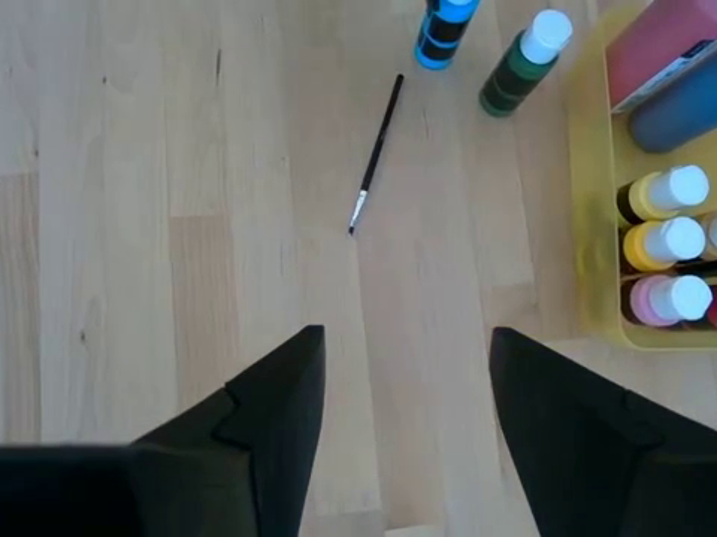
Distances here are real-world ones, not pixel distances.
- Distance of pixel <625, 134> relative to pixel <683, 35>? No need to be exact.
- 120 millimeters.
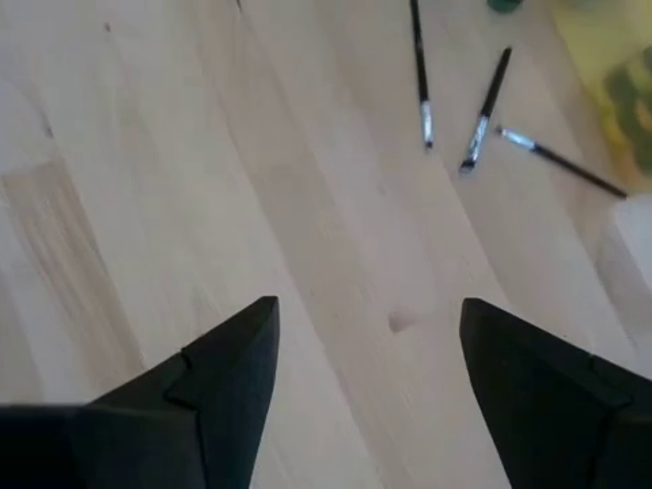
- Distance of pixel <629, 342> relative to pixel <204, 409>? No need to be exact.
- 388 millimeters.
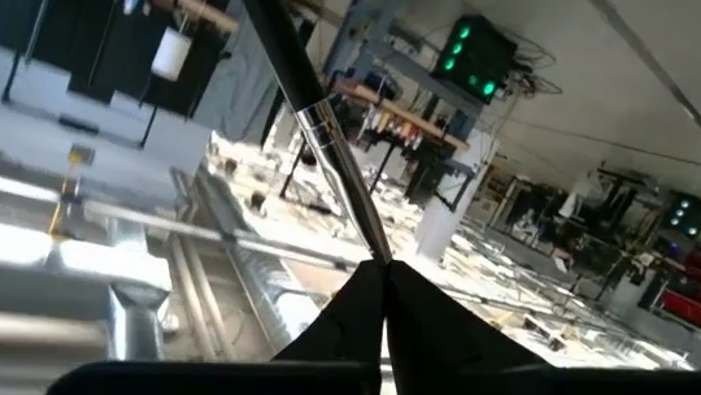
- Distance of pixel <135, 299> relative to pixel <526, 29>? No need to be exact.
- 3053 millimeters.
